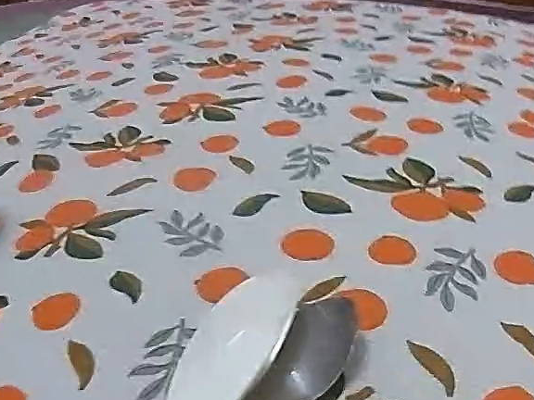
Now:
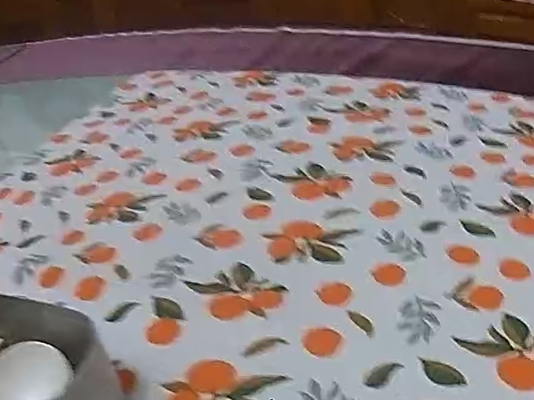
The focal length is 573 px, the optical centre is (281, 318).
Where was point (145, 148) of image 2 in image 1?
[67, 55]
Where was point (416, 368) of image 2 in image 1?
[295, 199]
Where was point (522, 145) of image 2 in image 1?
[452, 43]
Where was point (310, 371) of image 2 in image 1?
[175, 204]
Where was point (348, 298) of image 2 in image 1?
[232, 146]
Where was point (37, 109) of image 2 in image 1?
out of view
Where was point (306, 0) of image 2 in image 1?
out of view
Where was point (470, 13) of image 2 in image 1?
out of view
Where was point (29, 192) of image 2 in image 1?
out of view
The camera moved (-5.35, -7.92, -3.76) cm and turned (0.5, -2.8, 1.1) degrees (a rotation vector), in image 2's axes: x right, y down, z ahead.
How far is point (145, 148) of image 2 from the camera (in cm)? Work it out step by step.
Match in image 1: (67, 55)
Lens distortion: too large to triangulate
Depth by eye ~ 52.5 cm
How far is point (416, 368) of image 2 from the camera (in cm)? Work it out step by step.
Match in image 1: (295, 199)
Lens distortion: small
Corrected for the turn = (295, 199) rotated by (-0.5, 2.8, -1.1) degrees = (321, 203)
Disparity in y = 203 - 368 = -165 px
Pixels from centre = 203 - 318 = -115 px
Depth = (focal length * move down - pixels from centre * move ahead) / disparity = (573 * (-7.92) - (-115) * (-3.76)) / (-165) = (-4538.16 - 432.4) / (-165) = -4970.56 / (-165) = 30.1 cm
